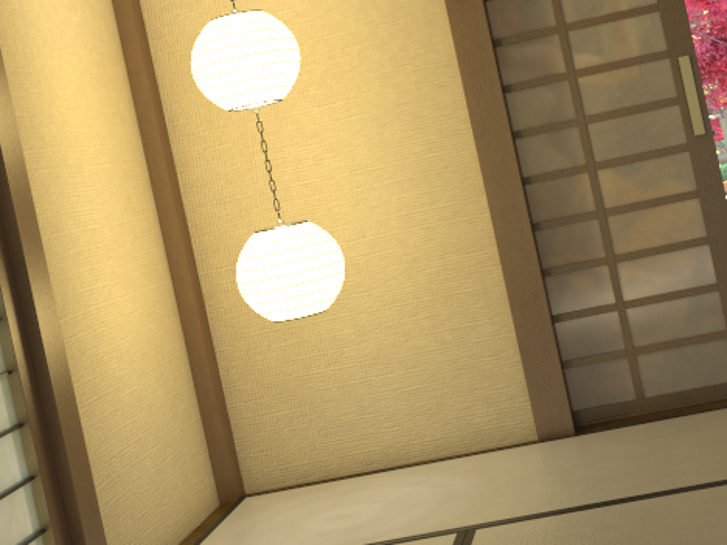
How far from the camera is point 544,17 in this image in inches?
203

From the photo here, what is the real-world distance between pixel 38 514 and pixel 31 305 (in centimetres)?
58

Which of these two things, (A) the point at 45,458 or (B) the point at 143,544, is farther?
(B) the point at 143,544

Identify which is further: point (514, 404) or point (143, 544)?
point (514, 404)

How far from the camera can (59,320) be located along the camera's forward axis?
428cm

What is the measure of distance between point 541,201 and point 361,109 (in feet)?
2.53

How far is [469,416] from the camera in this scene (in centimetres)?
525

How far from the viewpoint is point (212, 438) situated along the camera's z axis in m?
5.34

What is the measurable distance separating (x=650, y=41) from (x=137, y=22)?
1946 mm

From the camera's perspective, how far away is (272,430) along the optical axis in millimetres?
5400

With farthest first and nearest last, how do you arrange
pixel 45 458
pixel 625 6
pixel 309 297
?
pixel 625 6 > pixel 309 297 > pixel 45 458

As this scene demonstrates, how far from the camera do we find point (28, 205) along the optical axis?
409cm

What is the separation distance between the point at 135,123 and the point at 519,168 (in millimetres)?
1457

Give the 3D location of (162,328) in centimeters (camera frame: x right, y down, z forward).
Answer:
(-73, 20, 511)

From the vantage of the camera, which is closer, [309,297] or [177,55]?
[309,297]

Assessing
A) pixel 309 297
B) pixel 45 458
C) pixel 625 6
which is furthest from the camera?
pixel 625 6

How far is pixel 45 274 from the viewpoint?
4.12 metres

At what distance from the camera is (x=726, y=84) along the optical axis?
46.0ft

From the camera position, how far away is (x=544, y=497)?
4.33 metres

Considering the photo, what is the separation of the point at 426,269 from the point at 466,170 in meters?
0.41

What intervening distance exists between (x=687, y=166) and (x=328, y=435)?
1.71 meters

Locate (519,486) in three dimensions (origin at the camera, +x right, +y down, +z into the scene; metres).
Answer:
(0.51, 0.70, 4.54)

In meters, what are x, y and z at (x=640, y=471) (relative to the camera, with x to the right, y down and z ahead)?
(0.88, 0.63, 4.38)
